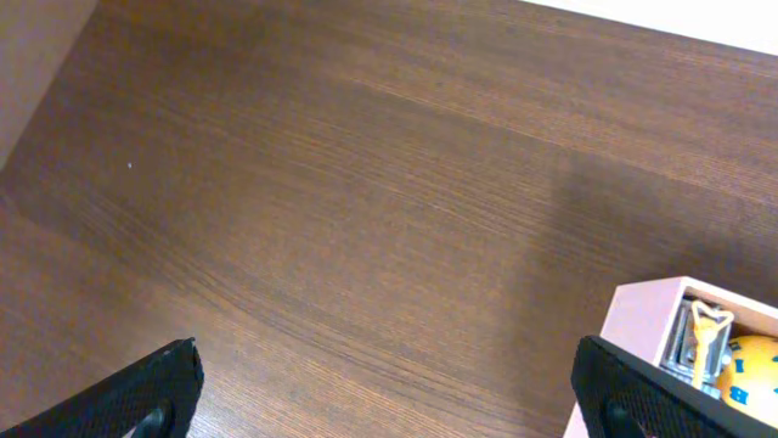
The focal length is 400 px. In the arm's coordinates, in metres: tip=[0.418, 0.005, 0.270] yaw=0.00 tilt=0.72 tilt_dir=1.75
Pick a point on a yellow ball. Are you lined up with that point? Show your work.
Yellow ball: at (747, 383)
Spot straight below the gripper: (432, 331)
Gap right in the image ≈ 0.216 m
Gap up in the image ≈ -0.031 m
Image right, in the arm's axes = (cos(yaw), sin(yaw)) = (cos(0.00), sin(0.00)) = (1.000, 0.000)
Image up, in the arm's axes = (-sin(yaw), cos(yaw)) = (0.000, 1.000)
Move = gap right * image right + gap up * image up = 0.216 * (1.000, 0.000) + (-0.031) * (0.000, 1.000) = (0.216, -0.031) m
Goal = tip + move = (0.418, 0.005) + (0.216, -0.031) = (0.634, -0.026) m
Length of the move = sqrt(0.216^2 + (-0.031)^2) = 0.218 m
Lined up (within 0.02 m)? 0.218 >= 0.02, so no
